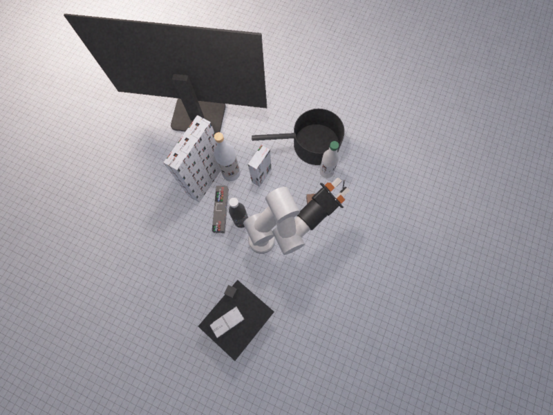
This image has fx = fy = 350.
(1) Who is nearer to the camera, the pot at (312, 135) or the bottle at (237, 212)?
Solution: The bottle.
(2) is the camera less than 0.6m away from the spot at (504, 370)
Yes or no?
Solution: No.
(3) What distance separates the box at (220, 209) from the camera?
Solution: About 1.38m.
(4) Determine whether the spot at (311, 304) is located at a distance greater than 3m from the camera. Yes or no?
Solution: No.
